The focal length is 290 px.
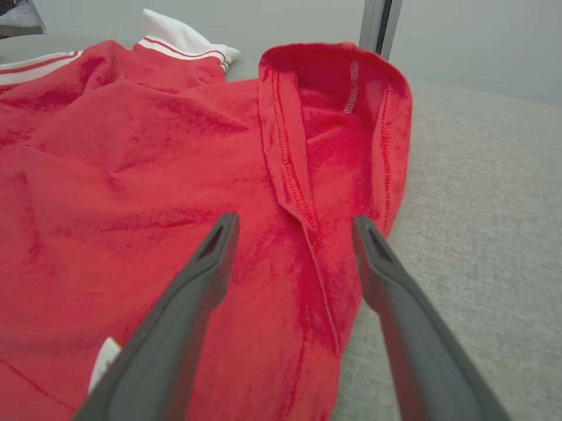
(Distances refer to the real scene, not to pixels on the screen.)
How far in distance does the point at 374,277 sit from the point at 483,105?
26.3 cm

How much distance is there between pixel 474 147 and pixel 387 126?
0.292ft

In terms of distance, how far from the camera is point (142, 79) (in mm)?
270

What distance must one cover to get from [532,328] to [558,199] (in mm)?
100

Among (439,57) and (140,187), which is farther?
(439,57)

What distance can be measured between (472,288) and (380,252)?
7.4 cm

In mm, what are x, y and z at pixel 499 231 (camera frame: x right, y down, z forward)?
(120, 11, 149)

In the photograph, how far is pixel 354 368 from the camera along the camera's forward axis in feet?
0.364

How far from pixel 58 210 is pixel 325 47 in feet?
0.608

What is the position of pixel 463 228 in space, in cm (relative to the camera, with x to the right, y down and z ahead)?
(10.0, 1.0, 15.0)

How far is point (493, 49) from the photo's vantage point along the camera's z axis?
0.451 metres

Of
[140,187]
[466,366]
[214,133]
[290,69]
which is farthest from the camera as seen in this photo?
[290,69]

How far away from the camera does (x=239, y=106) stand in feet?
0.649

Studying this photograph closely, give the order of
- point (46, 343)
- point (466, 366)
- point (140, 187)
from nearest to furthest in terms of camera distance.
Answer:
point (466, 366), point (46, 343), point (140, 187)

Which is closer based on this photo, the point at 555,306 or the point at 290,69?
the point at 555,306

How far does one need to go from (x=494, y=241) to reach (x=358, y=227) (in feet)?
0.323

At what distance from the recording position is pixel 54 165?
6.50 inches

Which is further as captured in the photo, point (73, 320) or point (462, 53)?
point (462, 53)

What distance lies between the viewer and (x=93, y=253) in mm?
137

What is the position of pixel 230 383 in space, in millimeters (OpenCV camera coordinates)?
(-18, 63, 106)

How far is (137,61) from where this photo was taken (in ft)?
0.958

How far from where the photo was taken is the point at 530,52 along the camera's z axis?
43.0cm

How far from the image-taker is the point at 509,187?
0.561ft
